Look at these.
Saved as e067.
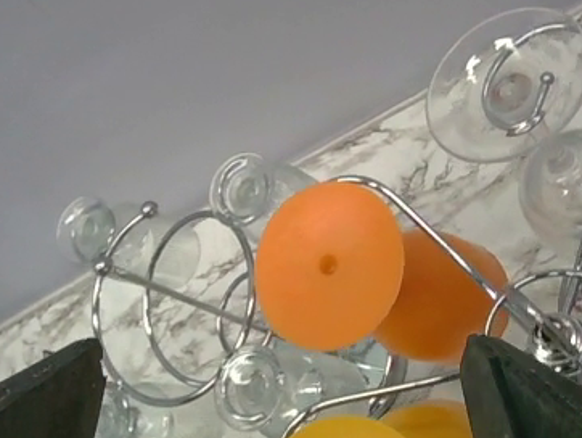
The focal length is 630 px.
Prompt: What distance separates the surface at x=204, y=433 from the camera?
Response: About 512 mm.

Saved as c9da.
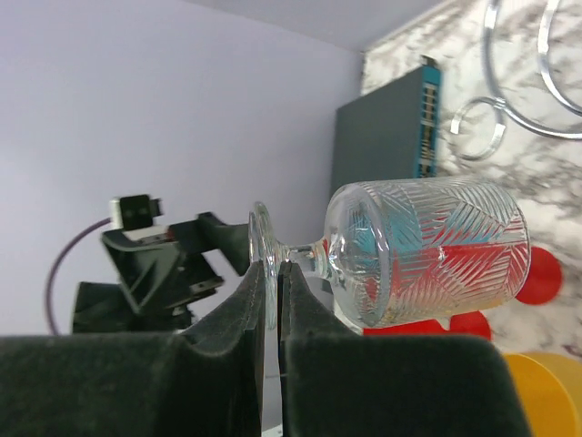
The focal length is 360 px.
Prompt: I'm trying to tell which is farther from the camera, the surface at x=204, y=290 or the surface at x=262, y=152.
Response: The surface at x=262, y=152 lies farther out.

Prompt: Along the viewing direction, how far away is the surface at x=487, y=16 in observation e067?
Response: Approximately 634 mm.

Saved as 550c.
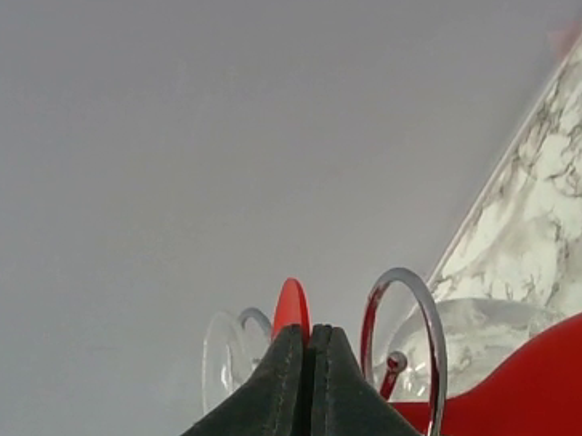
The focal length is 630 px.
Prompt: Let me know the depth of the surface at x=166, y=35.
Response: It's 460 mm away.

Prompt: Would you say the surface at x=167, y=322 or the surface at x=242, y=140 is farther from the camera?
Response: The surface at x=167, y=322, I'd say.

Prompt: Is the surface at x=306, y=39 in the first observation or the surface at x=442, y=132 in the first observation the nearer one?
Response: I'd say the surface at x=442, y=132 in the first observation.

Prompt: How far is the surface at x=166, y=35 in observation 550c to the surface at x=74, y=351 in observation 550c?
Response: Approximately 329 mm.

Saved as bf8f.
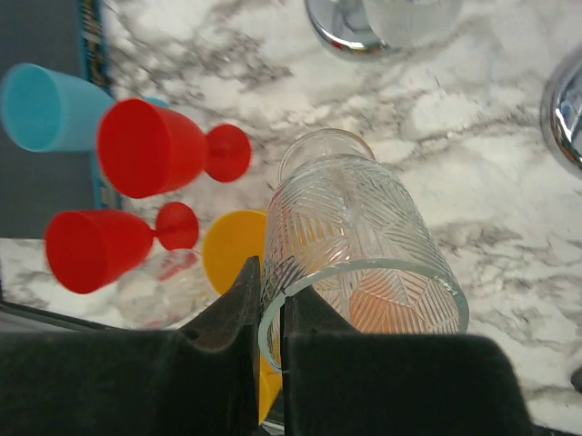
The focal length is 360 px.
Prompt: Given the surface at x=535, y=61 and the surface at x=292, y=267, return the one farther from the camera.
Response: Farther: the surface at x=535, y=61

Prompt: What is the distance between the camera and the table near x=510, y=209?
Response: It's 368 mm away.

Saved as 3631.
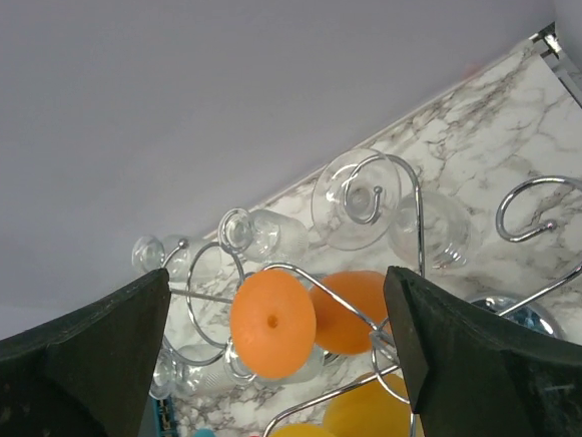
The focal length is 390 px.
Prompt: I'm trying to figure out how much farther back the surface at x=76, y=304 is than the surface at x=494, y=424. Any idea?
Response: 943 mm behind.

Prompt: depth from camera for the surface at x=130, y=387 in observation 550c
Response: I'd estimate 677 mm.

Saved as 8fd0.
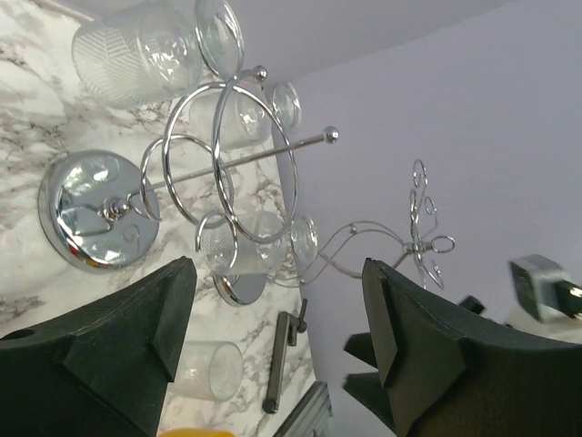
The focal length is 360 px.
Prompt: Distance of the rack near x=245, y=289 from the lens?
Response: 641 mm from the camera.

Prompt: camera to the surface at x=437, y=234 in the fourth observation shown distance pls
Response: Its depth is about 395 mm.

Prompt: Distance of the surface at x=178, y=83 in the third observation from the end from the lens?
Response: Estimated at 469 mm.

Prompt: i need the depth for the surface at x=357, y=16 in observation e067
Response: Estimated at 603 mm.

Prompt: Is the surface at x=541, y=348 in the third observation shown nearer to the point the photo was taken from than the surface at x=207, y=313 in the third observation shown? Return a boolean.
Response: True

